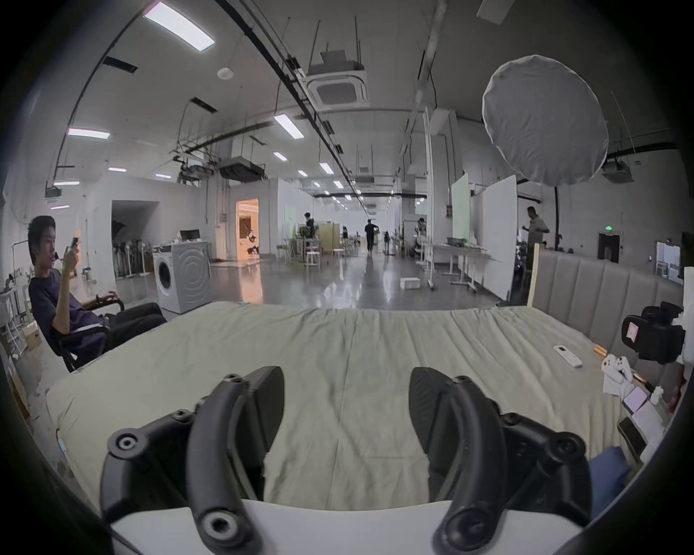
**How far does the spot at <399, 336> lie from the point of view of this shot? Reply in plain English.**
The camera depth at the spot at <399, 336> is 0.74 meters.

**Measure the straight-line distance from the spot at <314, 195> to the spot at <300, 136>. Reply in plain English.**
The distance separating the spot at <314, 195> and the spot at <300, 136> is roughly 3.37 meters.

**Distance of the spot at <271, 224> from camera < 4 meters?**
no

